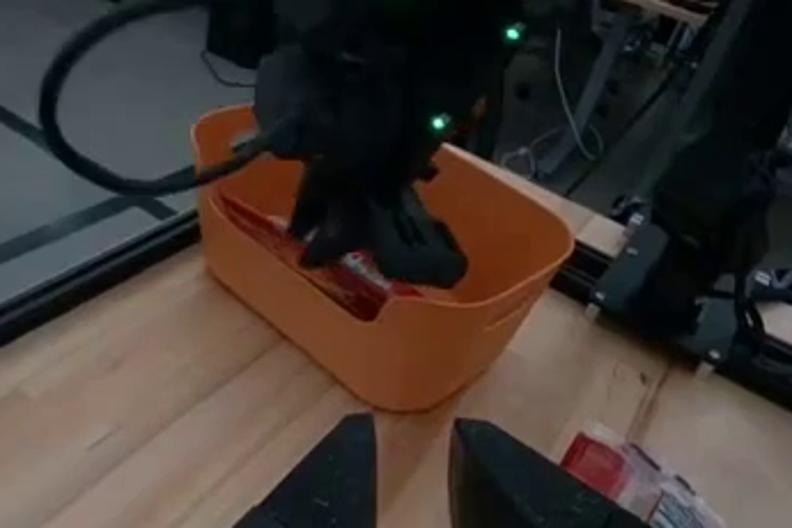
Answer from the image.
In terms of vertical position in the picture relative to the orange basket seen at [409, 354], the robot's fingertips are further down.
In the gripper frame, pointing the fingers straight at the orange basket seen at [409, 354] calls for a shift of 1.0 inches right and 5.1 inches down.
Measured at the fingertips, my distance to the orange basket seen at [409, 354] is 14.8 inches.
